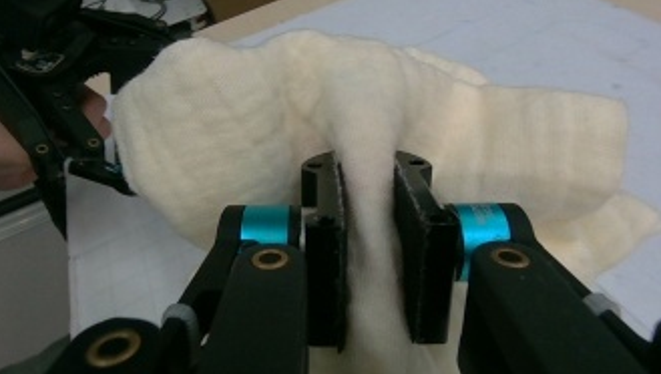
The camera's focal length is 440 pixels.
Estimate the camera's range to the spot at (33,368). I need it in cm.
Estimated at 32.5 cm.
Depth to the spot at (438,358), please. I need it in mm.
Close to 91 mm.
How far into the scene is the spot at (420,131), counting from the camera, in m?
0.127 m.
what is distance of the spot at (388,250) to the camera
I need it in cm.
It's about 9.1 cm away.
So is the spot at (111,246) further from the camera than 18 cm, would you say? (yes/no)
Yes.
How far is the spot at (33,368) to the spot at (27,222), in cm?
About 122.0 cm.
